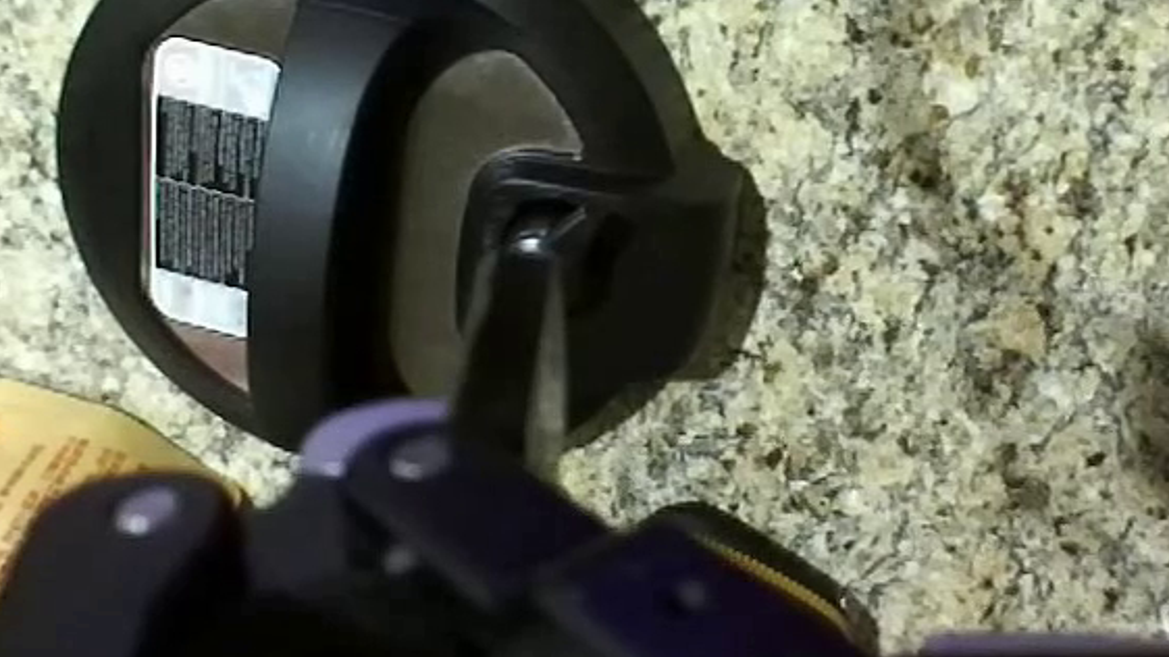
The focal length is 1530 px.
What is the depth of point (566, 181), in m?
0.486
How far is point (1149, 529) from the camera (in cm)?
58.0
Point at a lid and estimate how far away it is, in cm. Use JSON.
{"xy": [346, 146], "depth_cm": 45.6}
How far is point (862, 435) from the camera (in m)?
0.578
